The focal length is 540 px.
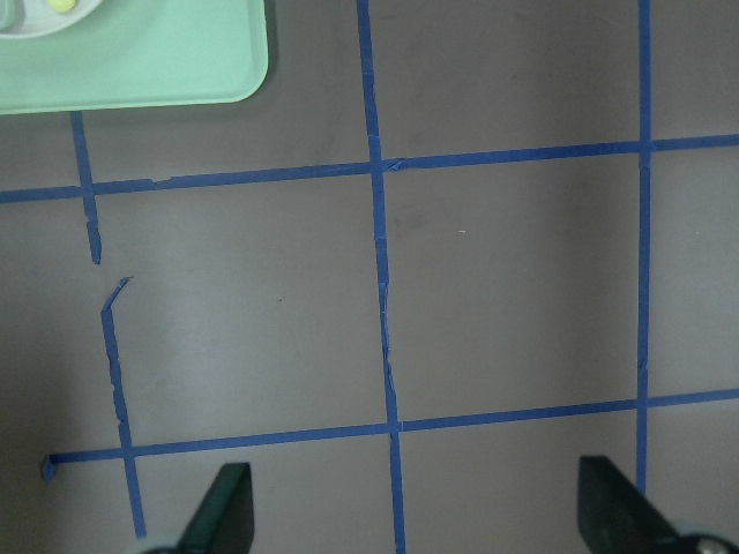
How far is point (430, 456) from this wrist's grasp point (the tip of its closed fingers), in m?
0.364

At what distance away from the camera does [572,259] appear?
477 millimetres

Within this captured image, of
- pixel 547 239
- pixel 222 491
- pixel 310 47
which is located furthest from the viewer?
pixel 547 239

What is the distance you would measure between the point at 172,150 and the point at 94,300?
0.482ft

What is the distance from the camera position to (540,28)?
44.0 centimetres

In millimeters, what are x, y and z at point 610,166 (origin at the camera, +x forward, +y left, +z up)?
(464, -207, 97)

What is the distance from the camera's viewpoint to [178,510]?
0.502m

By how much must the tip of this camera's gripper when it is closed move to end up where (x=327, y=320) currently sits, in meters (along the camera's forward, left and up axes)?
(0.315, 0.051, 0.021)

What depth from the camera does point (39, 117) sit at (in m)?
0.433

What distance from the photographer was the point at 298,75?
1.434 feet

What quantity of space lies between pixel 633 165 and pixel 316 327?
310 millimetres

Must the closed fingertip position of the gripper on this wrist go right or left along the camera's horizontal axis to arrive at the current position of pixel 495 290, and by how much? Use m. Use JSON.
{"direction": "right", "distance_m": 0.099}

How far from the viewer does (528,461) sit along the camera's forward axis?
0.511 m

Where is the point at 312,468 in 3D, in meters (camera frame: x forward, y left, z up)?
(0.501, 0.055, -0.177)

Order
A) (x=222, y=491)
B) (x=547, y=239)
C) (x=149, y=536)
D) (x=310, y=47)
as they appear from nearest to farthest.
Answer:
(x=222, y=491)
(x=310, y=47)
(x=547, y=239)
(x=149, y=536)

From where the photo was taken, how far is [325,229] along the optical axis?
46.1 centimetres

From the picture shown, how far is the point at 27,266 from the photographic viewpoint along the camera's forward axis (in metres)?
0.454

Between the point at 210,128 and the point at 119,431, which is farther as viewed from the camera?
the point at 119,431

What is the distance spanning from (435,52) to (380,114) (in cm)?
6.7

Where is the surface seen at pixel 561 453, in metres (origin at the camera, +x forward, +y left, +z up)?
(0.511, -0.182, -0.166)

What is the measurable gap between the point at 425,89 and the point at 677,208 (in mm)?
247

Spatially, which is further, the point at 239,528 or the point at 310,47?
the point at 310,47

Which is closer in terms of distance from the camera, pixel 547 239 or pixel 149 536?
pixel 547 239

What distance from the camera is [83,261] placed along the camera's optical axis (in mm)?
456

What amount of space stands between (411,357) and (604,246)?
19.8cm

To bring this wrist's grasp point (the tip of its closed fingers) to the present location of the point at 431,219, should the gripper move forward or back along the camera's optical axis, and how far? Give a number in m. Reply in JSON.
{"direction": "forward", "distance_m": 0.304}

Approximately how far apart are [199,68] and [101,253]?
175 millimetres
